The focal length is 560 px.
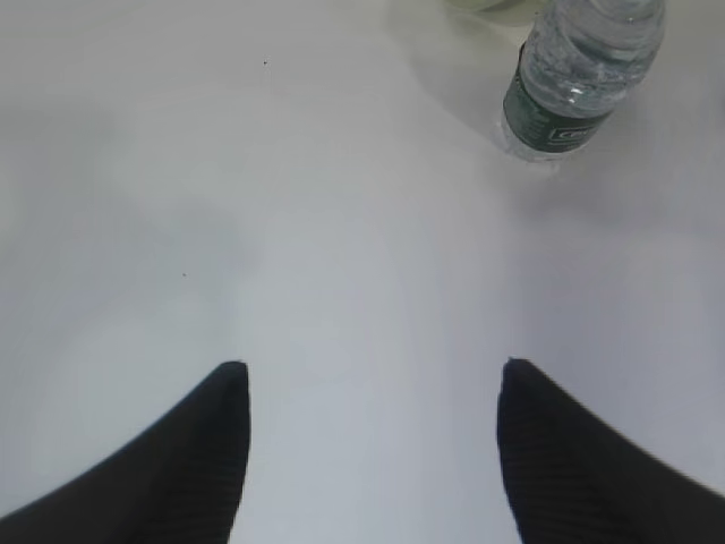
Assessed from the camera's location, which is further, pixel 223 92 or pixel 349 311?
pixel 223 92

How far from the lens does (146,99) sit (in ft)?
1.352

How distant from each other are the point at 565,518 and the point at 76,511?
2.71 inches

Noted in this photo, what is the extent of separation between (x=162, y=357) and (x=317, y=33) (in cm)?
25.4

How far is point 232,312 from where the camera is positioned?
0.380m

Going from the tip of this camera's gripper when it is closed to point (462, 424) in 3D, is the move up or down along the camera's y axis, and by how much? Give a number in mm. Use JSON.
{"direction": "down", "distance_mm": 76}

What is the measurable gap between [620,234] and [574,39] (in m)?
0.152

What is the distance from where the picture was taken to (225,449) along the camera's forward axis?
102 millimetres

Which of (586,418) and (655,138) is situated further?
(655,138)

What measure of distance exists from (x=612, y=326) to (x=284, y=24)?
0.308 m

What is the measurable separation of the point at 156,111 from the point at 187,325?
0.158 m

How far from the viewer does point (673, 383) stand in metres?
0.344

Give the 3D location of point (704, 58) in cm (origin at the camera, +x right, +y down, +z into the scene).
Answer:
(22.6, -13.0, 37.3)

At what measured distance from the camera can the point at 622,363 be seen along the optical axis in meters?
0.349

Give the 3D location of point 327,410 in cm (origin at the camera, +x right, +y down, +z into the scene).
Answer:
(-2.3, 10.3, 36.3)

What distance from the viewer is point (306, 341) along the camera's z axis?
14.64 inches

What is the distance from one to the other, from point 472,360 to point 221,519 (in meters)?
0.275

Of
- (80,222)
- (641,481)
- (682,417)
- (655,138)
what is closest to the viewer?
(641,481)

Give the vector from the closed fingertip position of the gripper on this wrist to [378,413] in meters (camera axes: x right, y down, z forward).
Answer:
(0.008, 0.071, 0.239)

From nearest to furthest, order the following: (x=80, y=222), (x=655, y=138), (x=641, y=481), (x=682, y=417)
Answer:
(x=641, y=481), (x=682, y=417), (x=655, y=138), (x=80, y=222)

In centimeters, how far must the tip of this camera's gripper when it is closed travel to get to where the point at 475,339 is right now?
25.1

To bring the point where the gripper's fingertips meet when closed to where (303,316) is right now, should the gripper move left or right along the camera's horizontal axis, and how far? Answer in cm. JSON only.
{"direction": "left", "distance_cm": 4.3}

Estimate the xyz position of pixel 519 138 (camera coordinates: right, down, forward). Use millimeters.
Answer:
(100, -73, 358)

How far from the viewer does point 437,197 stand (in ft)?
1.239

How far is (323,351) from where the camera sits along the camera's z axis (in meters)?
0.370

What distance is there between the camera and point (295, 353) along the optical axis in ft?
1.219

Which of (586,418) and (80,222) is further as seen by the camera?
(80,222)
